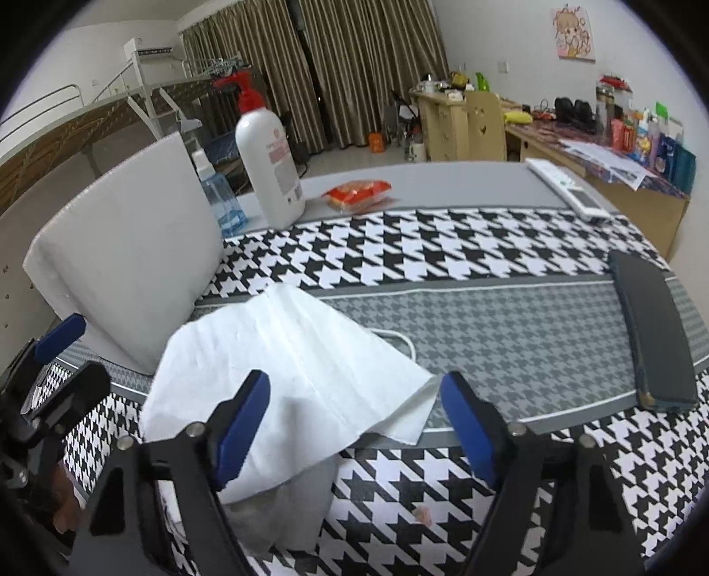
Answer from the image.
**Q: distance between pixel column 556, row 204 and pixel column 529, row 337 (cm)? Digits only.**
22.8

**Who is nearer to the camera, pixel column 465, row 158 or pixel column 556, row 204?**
pixel column 556, row 204

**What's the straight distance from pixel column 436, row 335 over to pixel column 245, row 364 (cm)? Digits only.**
11.9

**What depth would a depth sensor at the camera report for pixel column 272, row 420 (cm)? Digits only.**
12.3

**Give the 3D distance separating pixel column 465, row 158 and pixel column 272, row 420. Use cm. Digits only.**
178.6

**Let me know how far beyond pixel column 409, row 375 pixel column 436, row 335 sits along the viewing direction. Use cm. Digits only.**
3.4

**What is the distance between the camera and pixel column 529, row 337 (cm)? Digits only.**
15.3

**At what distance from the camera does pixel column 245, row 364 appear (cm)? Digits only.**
14.3

